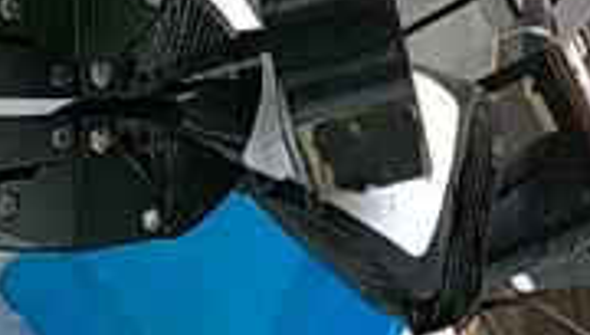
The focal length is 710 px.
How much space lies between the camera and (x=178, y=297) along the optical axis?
463 mm

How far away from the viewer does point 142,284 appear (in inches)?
17.38

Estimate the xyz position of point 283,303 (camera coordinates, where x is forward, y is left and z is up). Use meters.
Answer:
(0.554, 0.005, -0.100)

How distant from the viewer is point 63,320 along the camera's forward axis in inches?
13.94

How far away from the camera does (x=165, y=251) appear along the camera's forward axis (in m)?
0.471

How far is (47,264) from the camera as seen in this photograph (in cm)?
34.0

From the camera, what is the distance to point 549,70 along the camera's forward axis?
119.9cm

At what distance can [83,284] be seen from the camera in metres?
0.335

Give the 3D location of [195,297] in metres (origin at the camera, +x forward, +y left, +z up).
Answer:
(0.474, 0.058, -0.079)

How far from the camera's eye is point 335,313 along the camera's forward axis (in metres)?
0.563

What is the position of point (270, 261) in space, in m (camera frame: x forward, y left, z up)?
(0.564, 0.015, -0.070)

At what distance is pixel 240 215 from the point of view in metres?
0.554
